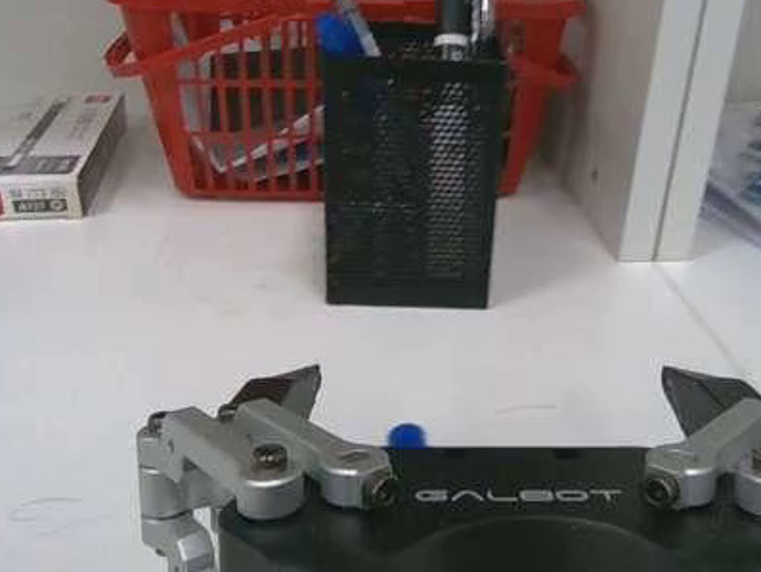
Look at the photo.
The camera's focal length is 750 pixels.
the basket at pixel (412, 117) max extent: 13cm
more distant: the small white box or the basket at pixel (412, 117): The small white box
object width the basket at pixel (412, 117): 7cm
